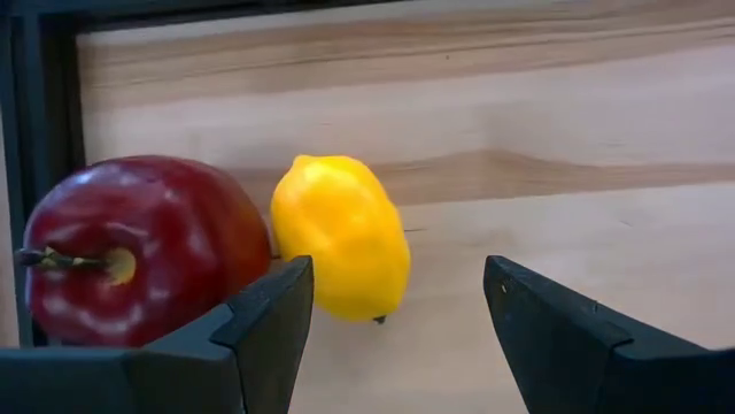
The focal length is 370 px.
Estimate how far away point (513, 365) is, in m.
0.090
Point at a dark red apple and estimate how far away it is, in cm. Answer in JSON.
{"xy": [137, 248], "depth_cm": 10.1}
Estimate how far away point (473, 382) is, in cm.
17.3
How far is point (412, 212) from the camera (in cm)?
17.3
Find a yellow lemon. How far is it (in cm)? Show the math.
Pixel: (342, 237)
Edge pixels: (290, 167), (396, 307)
Apparent size = sqrt((396 - 290)^2 + (307 - 167)^2) = 176 px
Real size: about 6.7 cm
Depth = focal length * real size / apparent size = 370 * 6.7 / 176 = 14.1 cm
